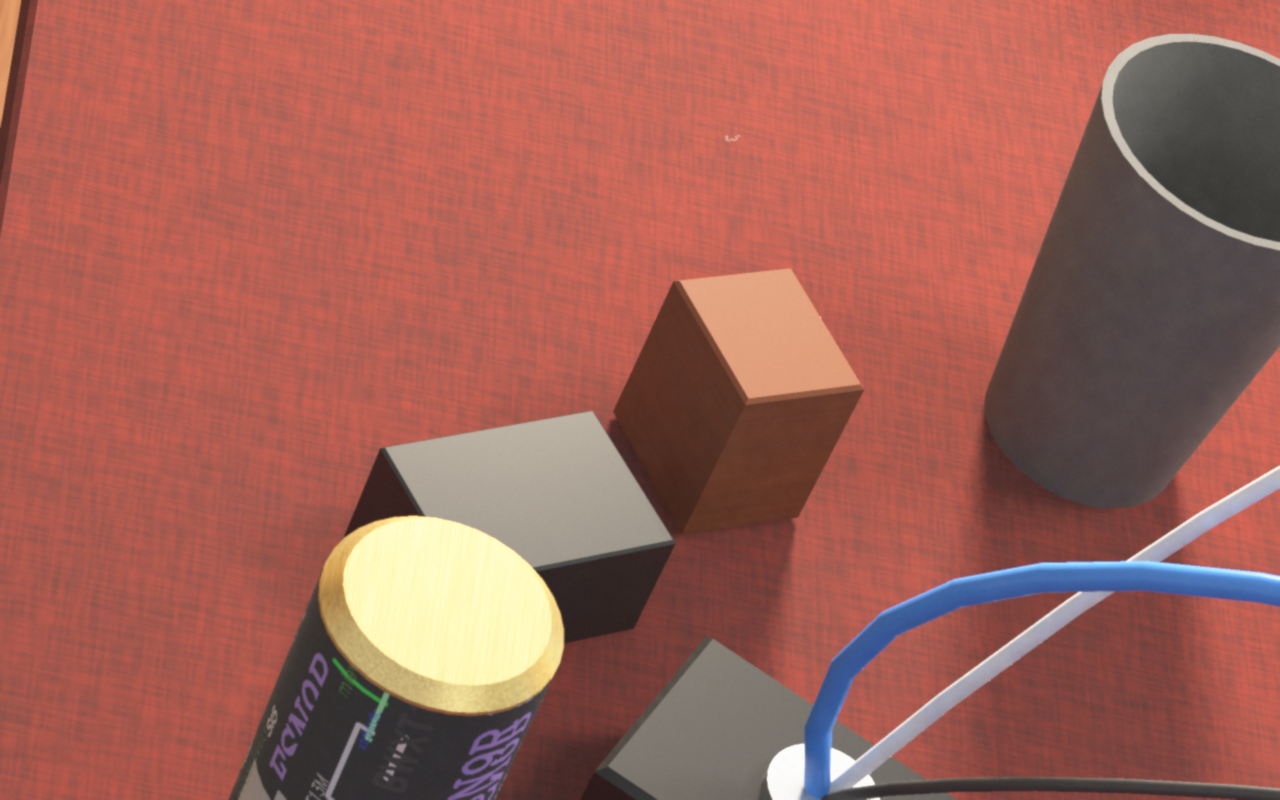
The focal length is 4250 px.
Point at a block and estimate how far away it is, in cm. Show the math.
Pixel: (737, 400)
Opposite edges: (637, 454), (835, 343)
Size in the image = √((835 - 637)² + (454 - 343)²) = 227 px
Physical size ≈ 6.3 cm
Depth = focal length · physical size / size in the image = 4250 · 6.3 / 227 = 118.0 cm
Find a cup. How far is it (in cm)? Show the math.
Pixel: (1149, 275)
Opposite edges: (1082, 503), (1253, 48)
Size in the image = √((1253 - 1082)² + (503 - 48)²) = 486 px
Physical size ≈ 13.3 cm
Depth = focal length · physical size / size in the image = 4250 · 13.3 / 486 = 116.3 cm
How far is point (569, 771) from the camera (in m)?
1.044
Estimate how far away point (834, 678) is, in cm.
97.4
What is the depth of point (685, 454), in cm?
110.5
